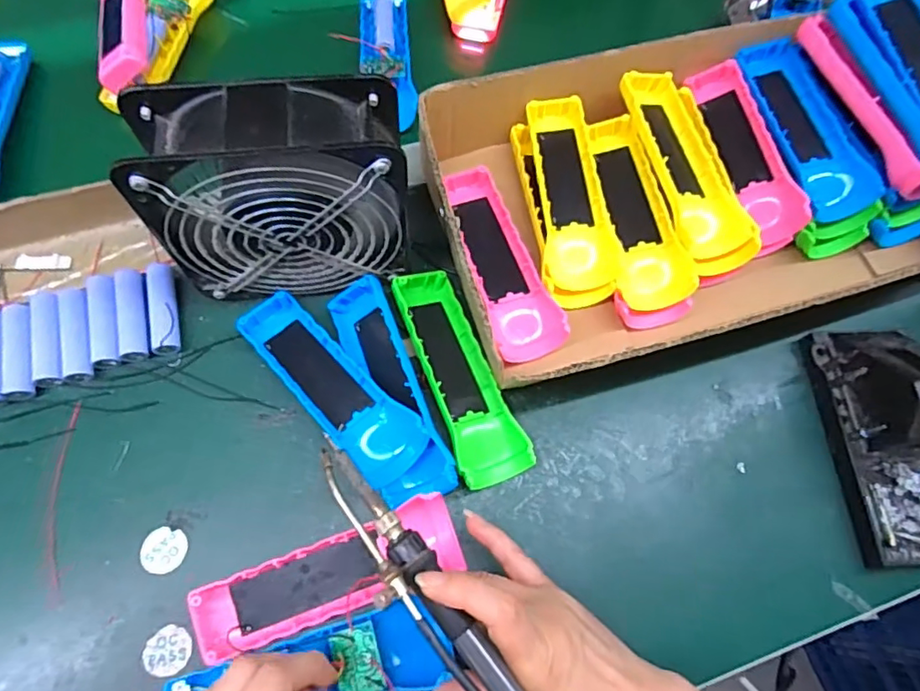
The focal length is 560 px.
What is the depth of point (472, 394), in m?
0.369
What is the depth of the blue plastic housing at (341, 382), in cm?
37.4
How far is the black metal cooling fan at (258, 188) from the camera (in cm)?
35.1
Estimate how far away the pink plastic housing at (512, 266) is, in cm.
40.7
